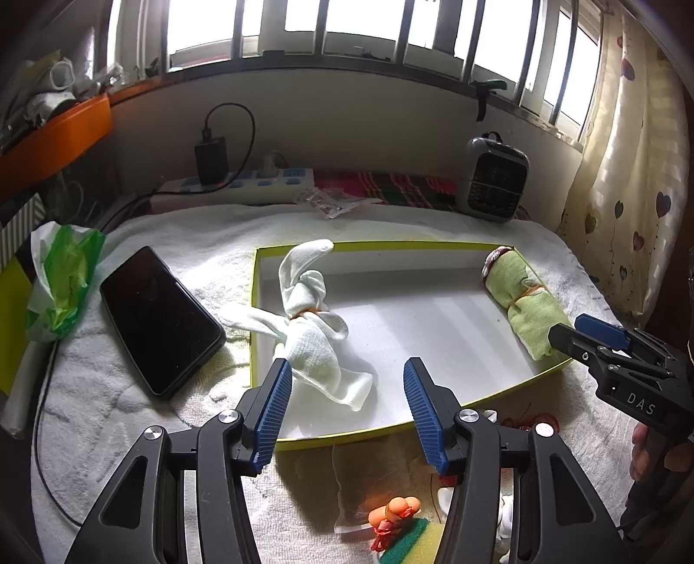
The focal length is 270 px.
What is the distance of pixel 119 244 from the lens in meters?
0.234

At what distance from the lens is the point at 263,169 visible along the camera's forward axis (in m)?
0.350

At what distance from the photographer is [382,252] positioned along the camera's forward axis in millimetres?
236

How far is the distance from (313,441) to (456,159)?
547 millimetres

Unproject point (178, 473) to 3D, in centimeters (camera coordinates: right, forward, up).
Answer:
(-5.3, 5.8, -5.7)

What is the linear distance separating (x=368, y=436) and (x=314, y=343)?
62 mm

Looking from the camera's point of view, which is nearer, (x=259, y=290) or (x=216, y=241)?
(x=259, y=290)

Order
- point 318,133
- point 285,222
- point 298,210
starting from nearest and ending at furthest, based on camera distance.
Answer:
point 285,222, point 298,210, point 318,133

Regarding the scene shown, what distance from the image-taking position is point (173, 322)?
17.6 cm

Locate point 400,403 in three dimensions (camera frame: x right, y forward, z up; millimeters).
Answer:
(36, 166, -72)

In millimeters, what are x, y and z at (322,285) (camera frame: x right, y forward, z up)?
(-17, 194, 7)

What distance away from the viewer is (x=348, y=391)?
0.520 feet

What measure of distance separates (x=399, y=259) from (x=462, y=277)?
0.243 feet

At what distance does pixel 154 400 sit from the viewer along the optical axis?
145mm

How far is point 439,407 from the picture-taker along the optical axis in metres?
0.081

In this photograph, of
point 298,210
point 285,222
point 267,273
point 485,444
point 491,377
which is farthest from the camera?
point 298,210

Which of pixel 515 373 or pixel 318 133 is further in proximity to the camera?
pixel 318 133

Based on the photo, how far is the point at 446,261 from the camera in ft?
0.852

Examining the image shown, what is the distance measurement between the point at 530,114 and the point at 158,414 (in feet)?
2.502

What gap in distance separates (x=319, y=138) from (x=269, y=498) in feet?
1.600

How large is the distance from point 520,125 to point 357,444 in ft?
2.116

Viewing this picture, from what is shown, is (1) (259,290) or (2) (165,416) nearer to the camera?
(2) (165,416)

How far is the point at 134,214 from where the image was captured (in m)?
0.298
